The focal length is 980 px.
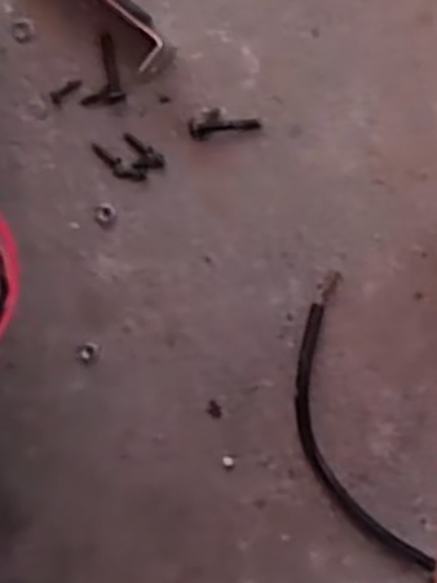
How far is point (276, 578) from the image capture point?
0.39 meters

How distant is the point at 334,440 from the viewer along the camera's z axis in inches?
14.64

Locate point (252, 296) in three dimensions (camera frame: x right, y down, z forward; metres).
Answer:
(0.013, 0.002, 0.369)

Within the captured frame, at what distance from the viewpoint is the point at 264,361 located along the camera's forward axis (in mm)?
373

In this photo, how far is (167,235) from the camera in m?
0.37

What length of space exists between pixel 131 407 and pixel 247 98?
0.13 m

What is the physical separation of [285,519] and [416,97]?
0.552 ft

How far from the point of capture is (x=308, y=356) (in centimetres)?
36.6

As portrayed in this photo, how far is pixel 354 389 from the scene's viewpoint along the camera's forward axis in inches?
14.56

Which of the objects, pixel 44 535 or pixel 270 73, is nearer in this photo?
pixel 270 73

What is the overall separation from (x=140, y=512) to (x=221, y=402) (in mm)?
54

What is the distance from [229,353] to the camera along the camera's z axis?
37.5cm

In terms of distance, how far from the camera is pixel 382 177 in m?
0.35

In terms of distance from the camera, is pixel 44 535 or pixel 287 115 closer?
pixel 287 115

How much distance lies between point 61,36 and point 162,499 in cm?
18.0

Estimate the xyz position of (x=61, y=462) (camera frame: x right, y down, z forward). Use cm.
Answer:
(-6.1, 6.6, 39.1)

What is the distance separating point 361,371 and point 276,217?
0.07 m

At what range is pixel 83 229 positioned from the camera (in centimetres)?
37.4

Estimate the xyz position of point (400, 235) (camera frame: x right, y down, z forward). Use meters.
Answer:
(0.067, -0.021, 0.358)

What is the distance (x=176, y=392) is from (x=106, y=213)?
7.4cm
